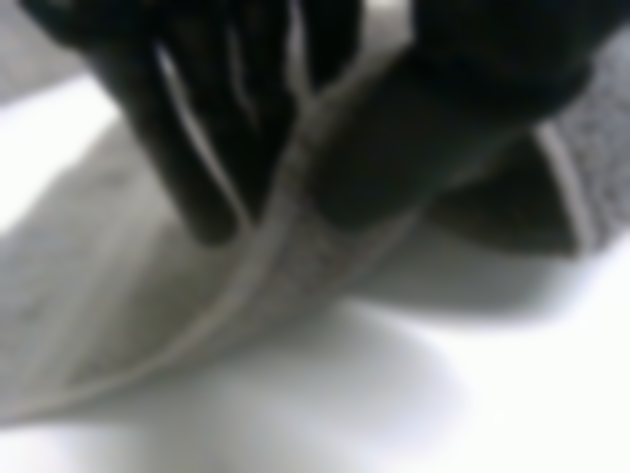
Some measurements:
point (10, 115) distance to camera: 50.6 centimeters
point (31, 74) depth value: 56.0 centimeters
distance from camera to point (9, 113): 51.1 centimeters
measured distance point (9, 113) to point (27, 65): 9.5 centimeters
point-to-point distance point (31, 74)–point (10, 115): 9.6 centimeters
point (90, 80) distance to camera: 58.2 centimeters
